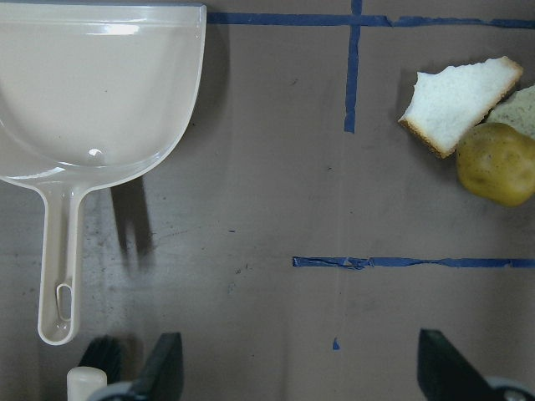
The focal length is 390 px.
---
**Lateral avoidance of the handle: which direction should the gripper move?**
Right

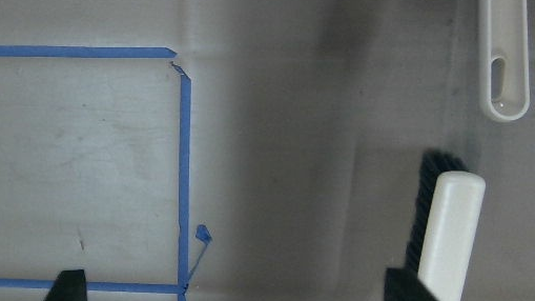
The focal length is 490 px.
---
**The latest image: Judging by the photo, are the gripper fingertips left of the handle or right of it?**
Left

